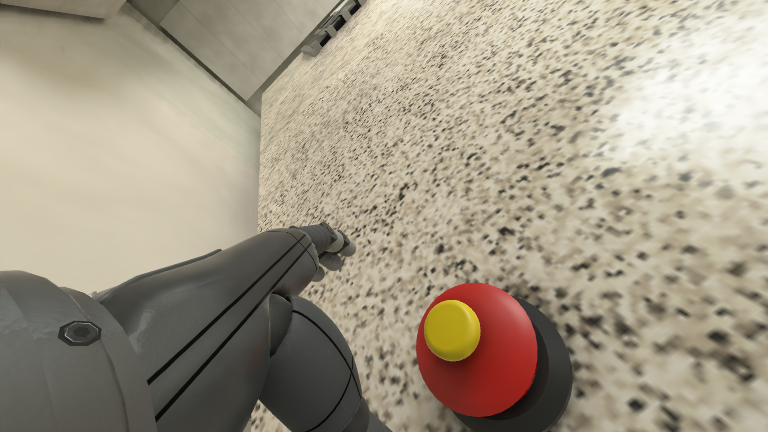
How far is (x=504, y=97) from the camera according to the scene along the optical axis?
0.31 meters

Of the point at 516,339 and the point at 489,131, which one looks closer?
the point at 516,339

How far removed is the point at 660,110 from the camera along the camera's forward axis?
196mm

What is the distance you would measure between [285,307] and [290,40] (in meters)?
2.36

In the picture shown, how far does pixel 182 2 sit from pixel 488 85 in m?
2.22

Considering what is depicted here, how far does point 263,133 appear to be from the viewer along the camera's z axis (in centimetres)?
108.4

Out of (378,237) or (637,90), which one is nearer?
(637,90)

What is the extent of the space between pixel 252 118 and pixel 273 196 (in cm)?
170.0

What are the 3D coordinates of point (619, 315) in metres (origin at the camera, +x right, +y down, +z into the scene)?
(0.125, 0.053, 0.149)

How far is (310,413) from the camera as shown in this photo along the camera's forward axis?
7.0 cm

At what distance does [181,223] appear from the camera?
0.66 metres

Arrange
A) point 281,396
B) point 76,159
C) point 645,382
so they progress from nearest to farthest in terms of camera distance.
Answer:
point 281,396, point 645,382, point 76,159

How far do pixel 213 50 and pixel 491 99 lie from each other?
2.20m

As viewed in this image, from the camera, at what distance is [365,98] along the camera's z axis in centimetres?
58.8

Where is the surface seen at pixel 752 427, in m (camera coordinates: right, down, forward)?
(0.141, 0.081, 0.107)

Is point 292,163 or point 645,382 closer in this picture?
point 645,382

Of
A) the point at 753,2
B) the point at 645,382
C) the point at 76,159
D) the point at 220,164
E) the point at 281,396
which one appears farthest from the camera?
the point at 220,164

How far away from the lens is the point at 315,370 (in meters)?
0.07

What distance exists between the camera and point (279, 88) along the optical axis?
1.55 metres

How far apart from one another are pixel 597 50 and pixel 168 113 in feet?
4.14

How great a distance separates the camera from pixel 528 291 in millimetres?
183

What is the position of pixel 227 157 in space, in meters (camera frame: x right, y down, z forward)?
(-0.641, -0.240, 1.148)

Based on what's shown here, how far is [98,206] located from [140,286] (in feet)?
2.19
